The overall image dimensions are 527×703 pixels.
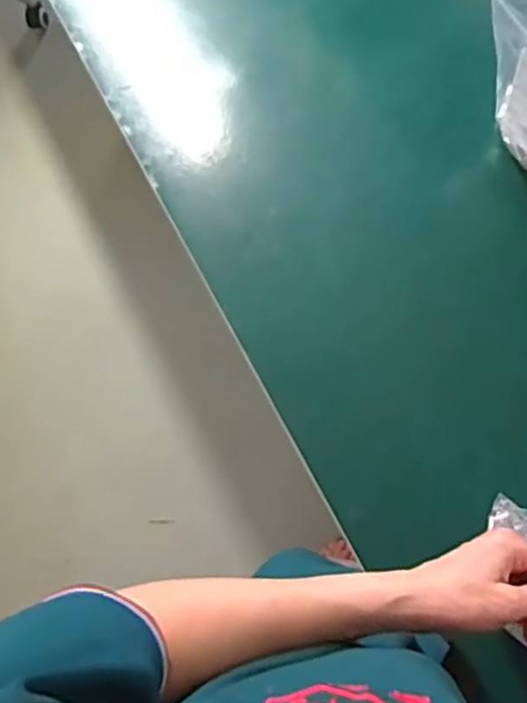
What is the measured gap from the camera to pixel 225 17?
799 millimetres

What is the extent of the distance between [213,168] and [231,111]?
0.079 metres

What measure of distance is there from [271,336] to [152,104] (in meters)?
0.316

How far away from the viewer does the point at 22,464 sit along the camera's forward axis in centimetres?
158.3

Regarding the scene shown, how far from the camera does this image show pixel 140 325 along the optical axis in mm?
1617

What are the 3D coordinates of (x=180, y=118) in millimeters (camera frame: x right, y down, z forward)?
(-92, -271, 746)

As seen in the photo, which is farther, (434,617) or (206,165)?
(206,165)

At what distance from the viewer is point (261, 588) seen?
42.1cm

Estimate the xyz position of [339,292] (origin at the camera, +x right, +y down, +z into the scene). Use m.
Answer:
(0.081, -0.064, 0.666)

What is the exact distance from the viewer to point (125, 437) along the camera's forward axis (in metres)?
1.580

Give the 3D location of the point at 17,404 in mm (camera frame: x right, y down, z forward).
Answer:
(-553, 105, 1627)

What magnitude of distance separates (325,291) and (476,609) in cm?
34.4

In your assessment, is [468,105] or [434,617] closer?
[434,617]

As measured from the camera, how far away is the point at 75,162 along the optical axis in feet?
5.720

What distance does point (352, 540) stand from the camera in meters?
0.605

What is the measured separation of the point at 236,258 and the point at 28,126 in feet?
4.549

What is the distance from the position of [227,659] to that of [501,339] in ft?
1.363

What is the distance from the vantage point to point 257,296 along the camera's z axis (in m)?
0.684

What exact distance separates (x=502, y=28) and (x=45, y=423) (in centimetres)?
134.2

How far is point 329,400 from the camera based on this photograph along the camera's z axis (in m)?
0.634
